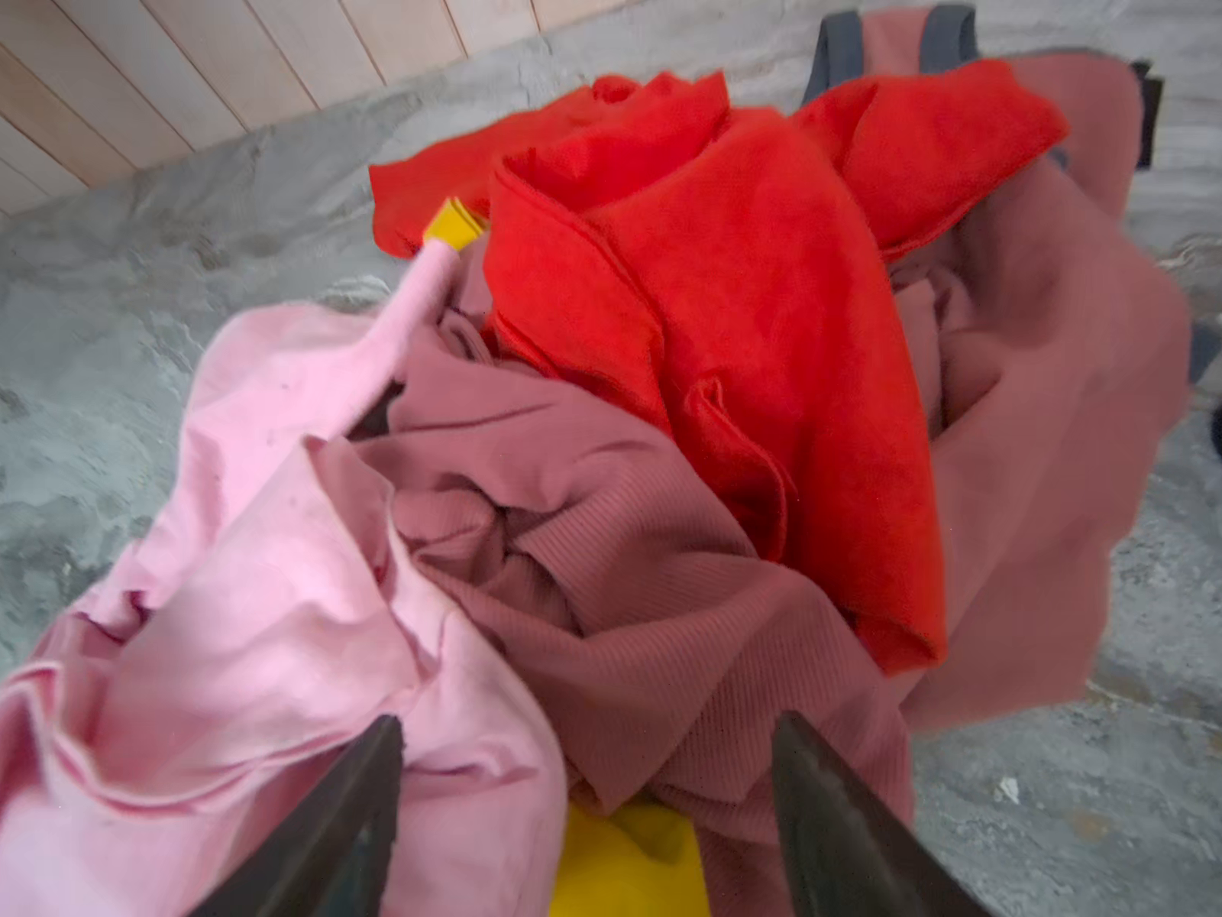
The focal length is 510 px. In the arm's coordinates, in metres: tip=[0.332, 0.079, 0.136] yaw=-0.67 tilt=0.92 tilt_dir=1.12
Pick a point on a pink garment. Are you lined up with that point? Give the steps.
Pink garment: at (261, 628)
Spot straight below the gripper: (608, 733)
Offset right in the picture ≈ -0.084 m
Offset up in the picture ≈ 0.022 m
Picture right, in the arm's axes = (cos(yaw), sin(yaw)) = (cos(-0.67), sin(-0.67)) = (0.784, -0.621)
Picture up, in the arm's axes = (-sin(yaw), cos(yaw)) = (0.621, 0.784)
Move = offset right × picture right + offset up × picture up = -0.084 × (0.784, -0.621) + 0.022 × (0.621, 0.784) = (-0.052, 0.069) m
Target = tip + move = (0.332, 0.079) + (-0.052, 0.069) = (0.280, 0.148) m
Distance to move = √((-0.052)² + 0.069²) = 0.086 m
Lined up (within 0.02 m)? 0.086 ≥ 0.02, so no
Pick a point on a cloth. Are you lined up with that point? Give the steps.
Cloth: at (664, 641)
Spot straight below the gripper: (608, 733)
Offset right in the picture ≈ 0.015 m
Offset up in the picture ≈ 0.017 m
Picture right, in the arm's axes = (cos(yaw), sin(yaw)) = (cos(-0.67), sin(-0.67)) = (0.784, -0.621)
Picture up, in the arm's axes = (-sin(yaw), cos(yaw)) = (0.621, 0.784)
Move = offset right × picture right + offset up × picture up = 0.015 × (0.784, -0.621) + 0.017 × (0.621, 0.784) = (0.022, 0.004) m
Target = tip + move = (0.332, 0.079) + (0.022, 0.004) = (0.354, 0.083) m
Distance to move = √(0.022² + 0.004²) = 0.022 m
Lined up (within 0.02 m)? 0.022 ≥ 0.02, so no
